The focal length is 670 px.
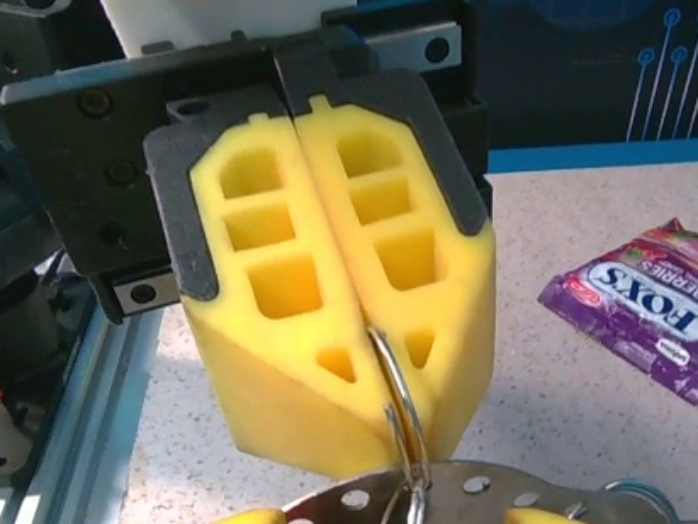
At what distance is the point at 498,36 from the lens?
67.5cm

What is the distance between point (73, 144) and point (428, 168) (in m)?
0.07

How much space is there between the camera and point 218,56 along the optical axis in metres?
0.13

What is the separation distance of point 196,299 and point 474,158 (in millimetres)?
90

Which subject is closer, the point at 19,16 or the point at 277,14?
the point at 277,14

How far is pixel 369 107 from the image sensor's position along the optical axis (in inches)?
4.82

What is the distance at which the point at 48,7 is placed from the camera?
230 millimetres

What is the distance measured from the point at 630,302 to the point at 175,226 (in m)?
0.42

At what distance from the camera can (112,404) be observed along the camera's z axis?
0.44m

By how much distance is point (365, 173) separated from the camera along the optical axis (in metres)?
0.12

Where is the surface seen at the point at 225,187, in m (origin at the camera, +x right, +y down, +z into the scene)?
(-0.021, -0.013, 0.115)

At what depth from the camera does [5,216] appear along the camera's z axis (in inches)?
14.60

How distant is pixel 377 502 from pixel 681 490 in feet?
1.10

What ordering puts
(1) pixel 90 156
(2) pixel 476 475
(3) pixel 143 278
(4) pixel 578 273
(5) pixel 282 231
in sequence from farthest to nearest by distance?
(4) pixel 578 273 → (3) pixel 143 278 → (1) pixel 90 156 → (5) pixel 282 231 → (2) pixel 476 475

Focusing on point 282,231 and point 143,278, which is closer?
point 282,231

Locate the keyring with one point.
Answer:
(401, 384)

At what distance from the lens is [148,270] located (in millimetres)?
162

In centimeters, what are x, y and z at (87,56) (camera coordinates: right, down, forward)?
(-8.6, -6.8, 22.7)
